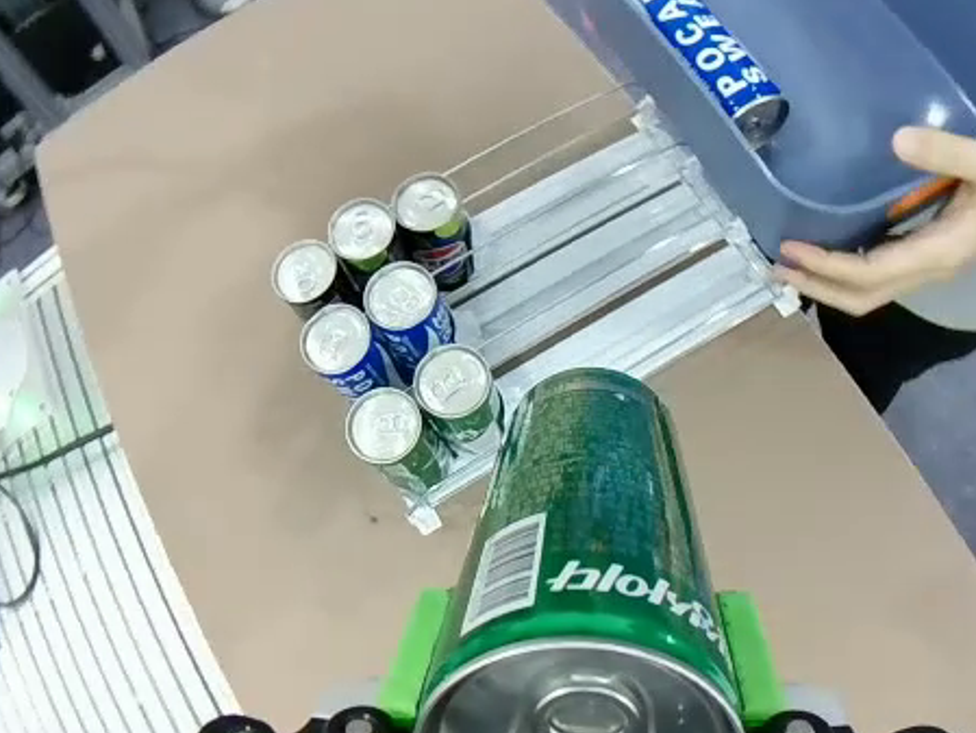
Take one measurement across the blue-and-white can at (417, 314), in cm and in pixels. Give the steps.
Actual size ≈ 5.2 cm
Opposite edges: (379, 334), (445, 300)
Size in pixels = √((445 - 379)² + (334 - 300)²) = 74 px
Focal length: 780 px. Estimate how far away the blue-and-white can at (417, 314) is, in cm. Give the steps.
Distance = focal length · actual size / size in pixels = 780 · 5.2 / 74 = 54.8 cm
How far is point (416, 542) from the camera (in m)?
0.629
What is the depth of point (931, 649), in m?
0.592
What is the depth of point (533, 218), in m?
0.697
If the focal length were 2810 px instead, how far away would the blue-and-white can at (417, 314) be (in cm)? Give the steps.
Distance = focal length · actual size / size in pixels = 2810 · 5.2 / 74 = 197.5 cm
